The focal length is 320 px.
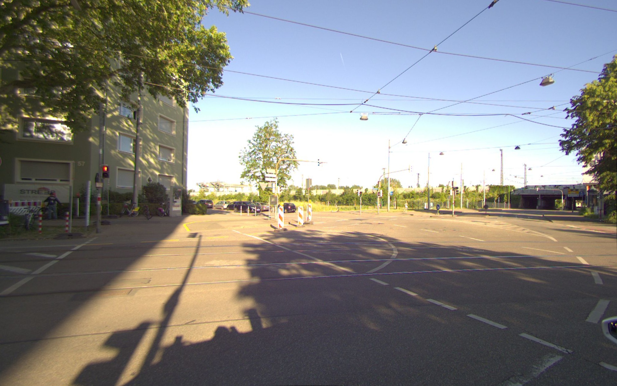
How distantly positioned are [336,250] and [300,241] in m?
2.16

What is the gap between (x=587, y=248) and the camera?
10.6 metres

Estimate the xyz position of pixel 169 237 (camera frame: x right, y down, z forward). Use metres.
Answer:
(-5.40, 1.55, 12.11)

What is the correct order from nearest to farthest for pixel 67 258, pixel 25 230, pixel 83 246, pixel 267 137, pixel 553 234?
pixel 67 258, pixel 83 246, pixel 25 230, pixel 553 234, pixel 267 137

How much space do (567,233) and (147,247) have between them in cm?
1805

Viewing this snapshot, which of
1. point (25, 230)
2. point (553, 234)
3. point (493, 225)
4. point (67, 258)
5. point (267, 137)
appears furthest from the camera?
point (267, 137)

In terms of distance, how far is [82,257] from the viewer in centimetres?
790

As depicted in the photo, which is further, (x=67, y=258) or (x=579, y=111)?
(x=579, y=111)

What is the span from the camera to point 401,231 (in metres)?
14.8

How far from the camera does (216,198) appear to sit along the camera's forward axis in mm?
69410

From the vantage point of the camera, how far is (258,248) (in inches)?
382

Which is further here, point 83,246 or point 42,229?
point 42,229

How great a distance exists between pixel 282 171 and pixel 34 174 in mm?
37487

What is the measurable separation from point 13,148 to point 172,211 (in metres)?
10.9

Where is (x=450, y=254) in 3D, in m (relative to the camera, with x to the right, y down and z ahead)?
(3.96, 1.62, 9.00)

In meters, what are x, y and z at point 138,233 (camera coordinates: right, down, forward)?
(-7.48, 1.58, 13.74)

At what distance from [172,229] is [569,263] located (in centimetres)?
1521

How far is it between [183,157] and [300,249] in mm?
31415

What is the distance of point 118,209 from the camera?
22.0 m

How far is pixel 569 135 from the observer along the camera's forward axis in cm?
3373

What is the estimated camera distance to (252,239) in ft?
38.0

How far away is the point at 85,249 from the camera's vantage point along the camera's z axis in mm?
9091

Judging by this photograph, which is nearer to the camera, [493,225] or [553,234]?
[553,234]
